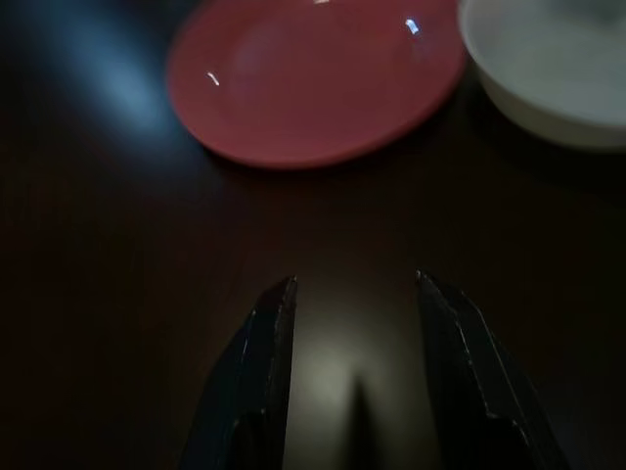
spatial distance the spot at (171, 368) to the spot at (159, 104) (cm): 18.4
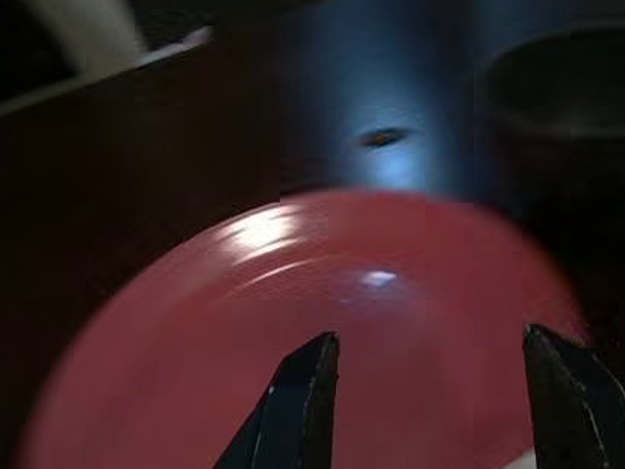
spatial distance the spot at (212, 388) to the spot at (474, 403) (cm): 11.7
